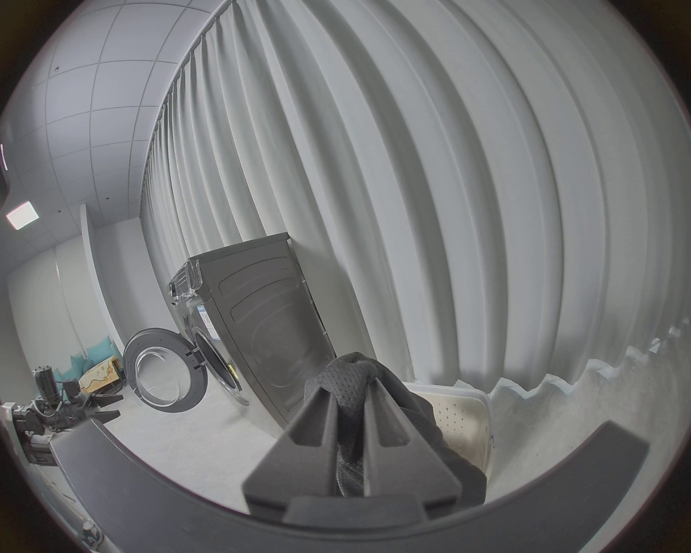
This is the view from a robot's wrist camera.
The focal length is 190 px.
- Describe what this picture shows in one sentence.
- A gripper holds a dark piece of fabric over a pale basket, with an open front-loading washing machine and a long pleated curtain behind it.
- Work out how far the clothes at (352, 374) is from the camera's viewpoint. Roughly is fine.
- I'd say 80 millimeters.
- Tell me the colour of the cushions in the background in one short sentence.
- The cushions are teal.
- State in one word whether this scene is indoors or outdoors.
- Indoors
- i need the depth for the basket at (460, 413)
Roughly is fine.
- Its depth is about 365 millimeters.
